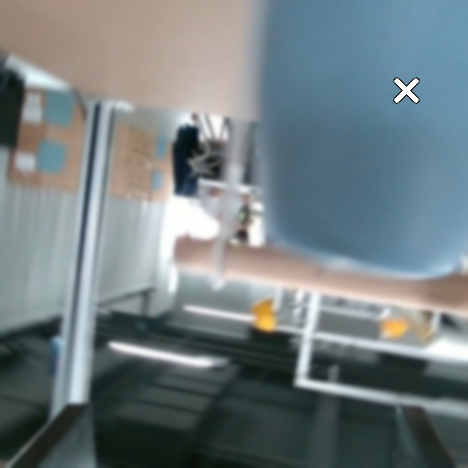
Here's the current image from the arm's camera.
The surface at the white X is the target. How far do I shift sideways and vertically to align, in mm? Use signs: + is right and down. [38, -99]
